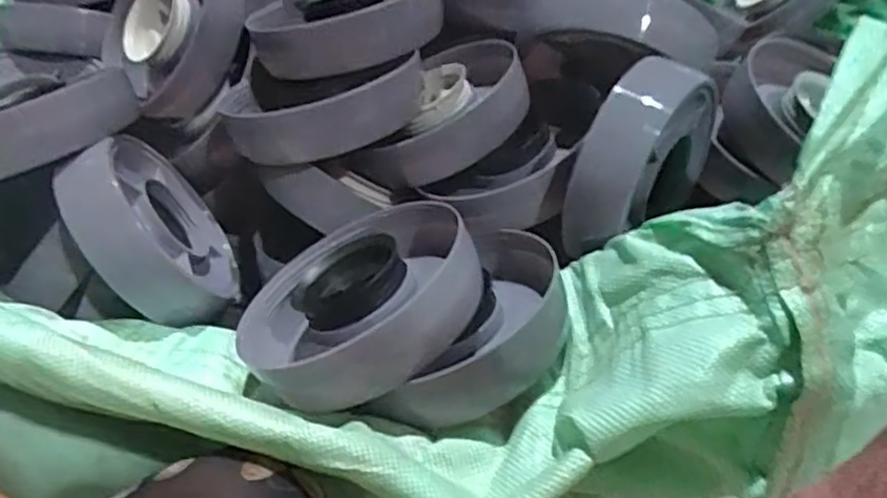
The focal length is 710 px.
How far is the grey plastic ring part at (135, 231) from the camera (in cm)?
56.4
